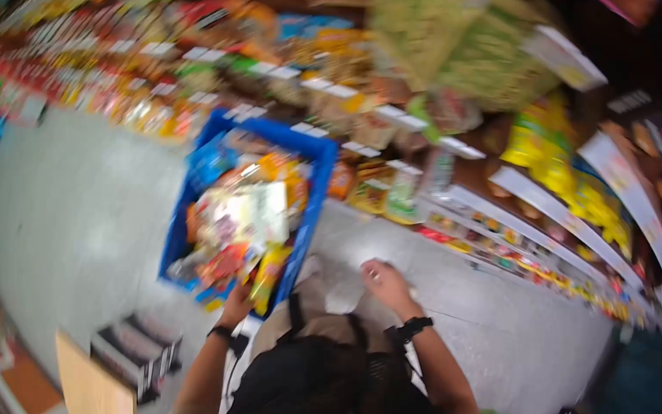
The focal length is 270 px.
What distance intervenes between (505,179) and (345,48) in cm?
43.6

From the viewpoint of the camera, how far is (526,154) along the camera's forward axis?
328 mm

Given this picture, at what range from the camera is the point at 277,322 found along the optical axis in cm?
56.6

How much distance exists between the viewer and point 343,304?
1.472 m

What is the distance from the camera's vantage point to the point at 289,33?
1.713 ft

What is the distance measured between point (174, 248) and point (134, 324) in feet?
3.894

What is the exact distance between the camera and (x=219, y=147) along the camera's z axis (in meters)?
0.795

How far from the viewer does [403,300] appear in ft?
1.817

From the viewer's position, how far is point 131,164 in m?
1.445

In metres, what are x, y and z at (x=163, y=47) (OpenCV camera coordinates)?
(-0.332, -0.330, 0.393)

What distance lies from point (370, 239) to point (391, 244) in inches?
5.09

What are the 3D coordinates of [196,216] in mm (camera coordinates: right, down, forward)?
(-437, 31, 792)

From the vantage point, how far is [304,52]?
60.7cm

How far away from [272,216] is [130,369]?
120.8cm

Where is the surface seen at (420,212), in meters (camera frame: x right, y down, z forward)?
(0.351, 0.021, 1.008)

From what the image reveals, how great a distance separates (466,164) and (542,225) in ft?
0.902

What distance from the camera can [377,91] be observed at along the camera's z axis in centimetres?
63.6
